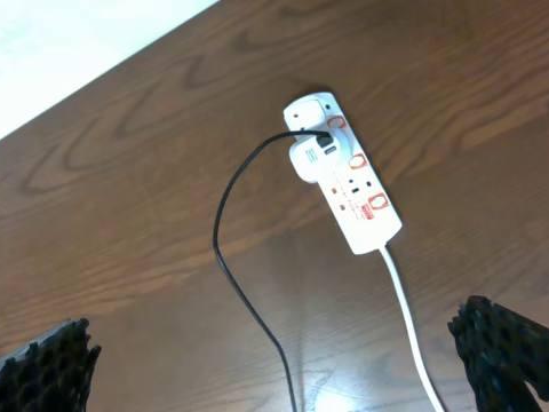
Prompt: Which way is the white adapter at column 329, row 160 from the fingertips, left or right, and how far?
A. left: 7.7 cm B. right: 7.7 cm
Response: B.

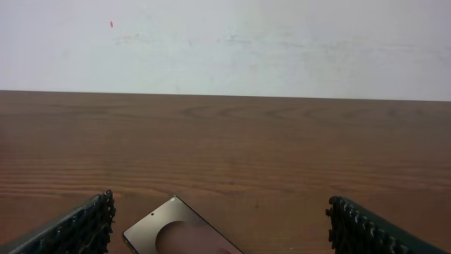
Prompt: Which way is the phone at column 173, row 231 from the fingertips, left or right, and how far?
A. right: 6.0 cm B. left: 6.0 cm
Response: B.

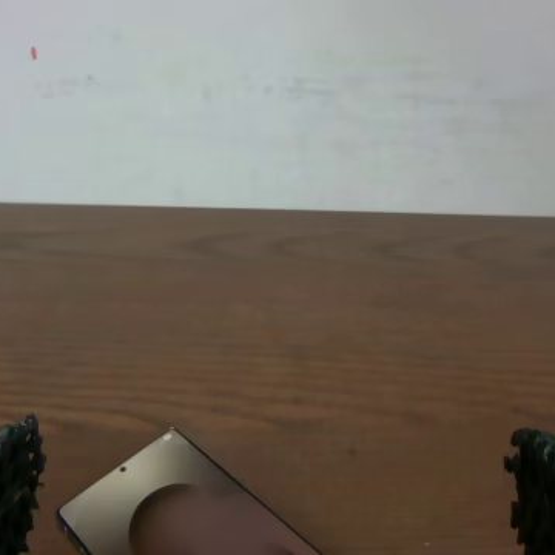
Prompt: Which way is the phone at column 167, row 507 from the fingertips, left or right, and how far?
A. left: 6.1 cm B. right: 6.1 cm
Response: A.

